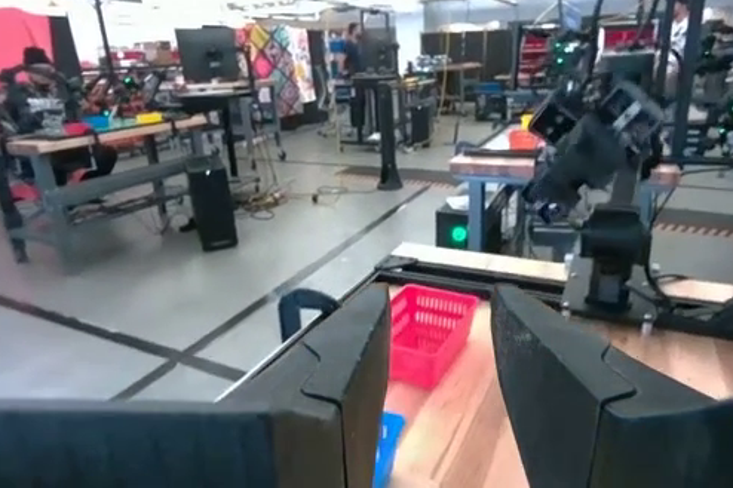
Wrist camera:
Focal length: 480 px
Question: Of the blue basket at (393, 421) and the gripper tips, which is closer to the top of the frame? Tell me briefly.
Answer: The gripper tips are nearer the top of the frame than the blue basket at (393, 421).

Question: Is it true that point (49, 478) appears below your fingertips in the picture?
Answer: Yes.

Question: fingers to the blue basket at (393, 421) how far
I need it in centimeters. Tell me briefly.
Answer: The distance from the fingertips to the blue basket at (393, 421) is 37 centimeters.

